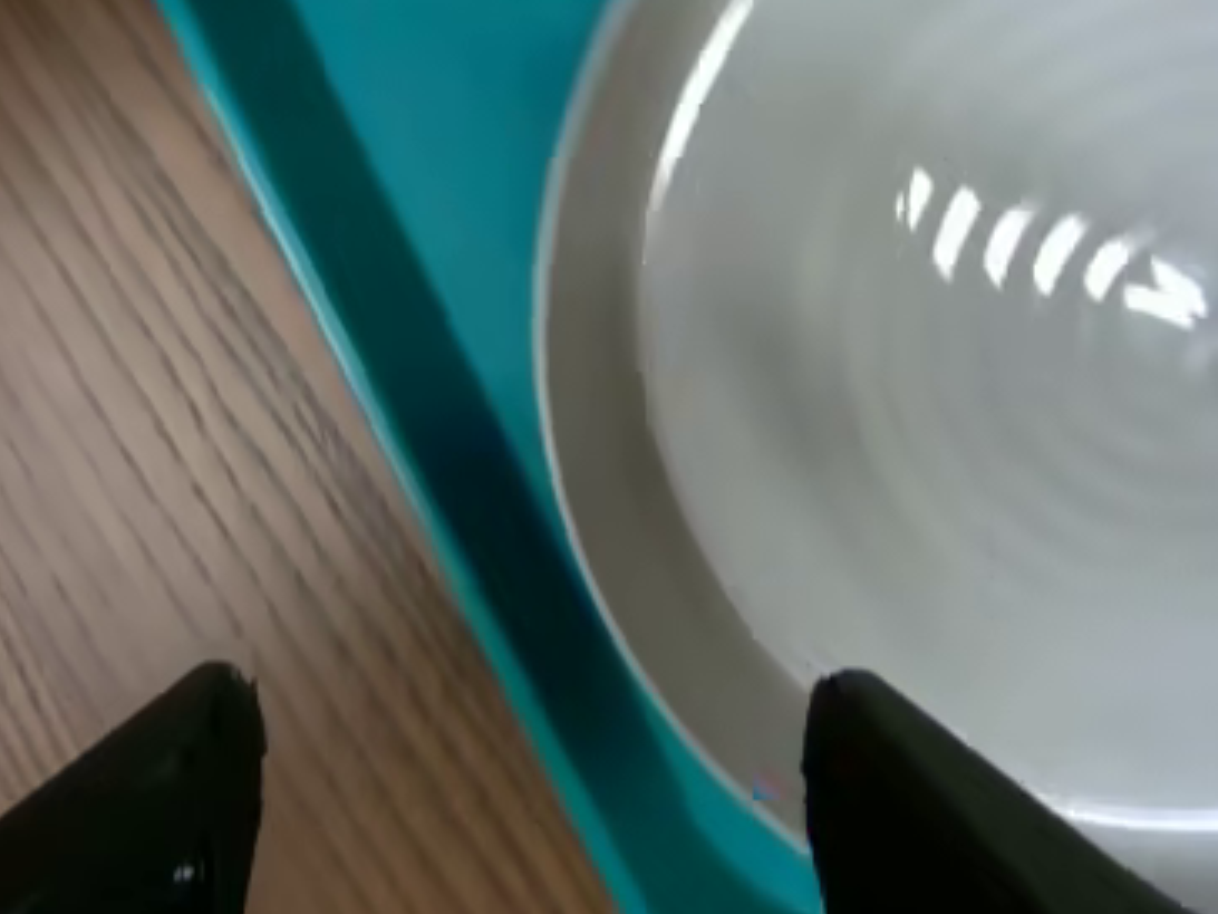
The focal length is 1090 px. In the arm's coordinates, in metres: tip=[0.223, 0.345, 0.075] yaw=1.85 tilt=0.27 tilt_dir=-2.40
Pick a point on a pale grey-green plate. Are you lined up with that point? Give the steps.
Pale grey-green plate: at (1075, 299)
Going straight down, the gripper lands at: (584, 485)
Offset right in the image ≈ 0.070 m
Offset up in the image ≈ 0.027 m
Image right, in the arm's axes = (cos(yaw), sin(yaw)) = (cos(1.85), sin(1.85)) = (-0.276, 0.961)
Image up, in the arm's axes = (-sin(yaw), cos(yaw)) = (-0.961, -0.276)
Move = offset right × image right + offset up × image up = 0.070 × (-0.276, 0.961) + 0.027 × (-0.961, -0.276) = (-0.045, 0.060) m
Target = tip + move = (0.223, 0.345) + (-0.045, 0.060) = (0.178, 0.405) m
Distance to move = √((-0.045)² + 0.060²) = 0.075 m
Lined up (within 0.02 m)? 0.075 ≥ 0.02, so no
